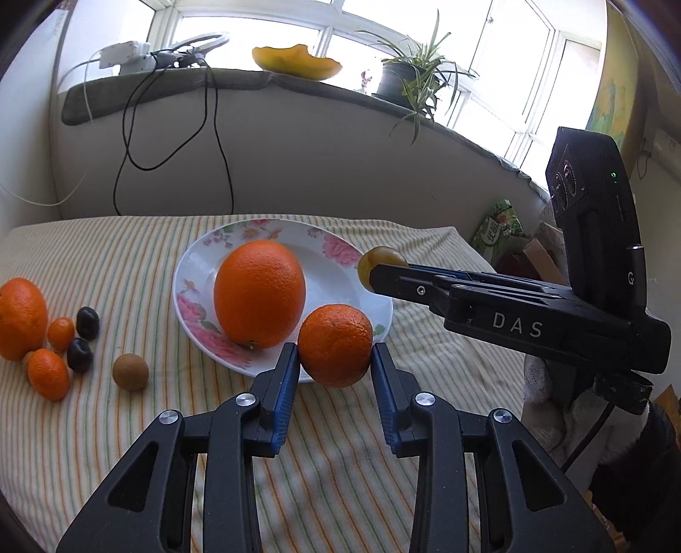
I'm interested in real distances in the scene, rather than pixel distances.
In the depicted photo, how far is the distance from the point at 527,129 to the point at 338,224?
203.4 centimetres

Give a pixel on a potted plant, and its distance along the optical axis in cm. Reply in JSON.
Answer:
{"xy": [409, 81], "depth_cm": 38.4}

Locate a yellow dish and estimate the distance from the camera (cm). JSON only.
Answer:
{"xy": [298, 63], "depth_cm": 33.2}

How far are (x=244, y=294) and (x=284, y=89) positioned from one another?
15.92 inches

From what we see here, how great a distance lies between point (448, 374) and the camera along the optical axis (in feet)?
0.684

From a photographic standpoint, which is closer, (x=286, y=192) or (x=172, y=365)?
(x=172, y=365)

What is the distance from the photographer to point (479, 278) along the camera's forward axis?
0.140 m

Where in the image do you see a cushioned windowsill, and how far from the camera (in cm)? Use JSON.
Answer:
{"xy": [256, 83], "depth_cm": 33.2}

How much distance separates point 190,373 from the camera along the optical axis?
0.153 meters

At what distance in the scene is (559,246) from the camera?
2.711ft

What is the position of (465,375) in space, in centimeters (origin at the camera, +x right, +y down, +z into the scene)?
(12.1, 8.6, 21.3)

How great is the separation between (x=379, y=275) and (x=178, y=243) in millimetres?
218

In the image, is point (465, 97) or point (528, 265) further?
point (465, 97)

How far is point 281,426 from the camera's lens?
0.075 m

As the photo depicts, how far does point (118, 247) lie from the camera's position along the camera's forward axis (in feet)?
0.684

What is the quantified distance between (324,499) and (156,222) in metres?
0.323

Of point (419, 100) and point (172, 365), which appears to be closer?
point (172, 365)

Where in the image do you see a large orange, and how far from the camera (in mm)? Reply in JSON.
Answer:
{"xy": [258, 294], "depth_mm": 149}

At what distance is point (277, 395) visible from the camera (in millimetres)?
81

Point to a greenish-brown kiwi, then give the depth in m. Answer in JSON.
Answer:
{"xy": [378, 260], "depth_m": 0.163}

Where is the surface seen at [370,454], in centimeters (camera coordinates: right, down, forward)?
(2.3, 11.1, 14.3)

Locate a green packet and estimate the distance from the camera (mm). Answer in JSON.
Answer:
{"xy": [500, 228], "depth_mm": 688}

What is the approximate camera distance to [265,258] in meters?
0.158
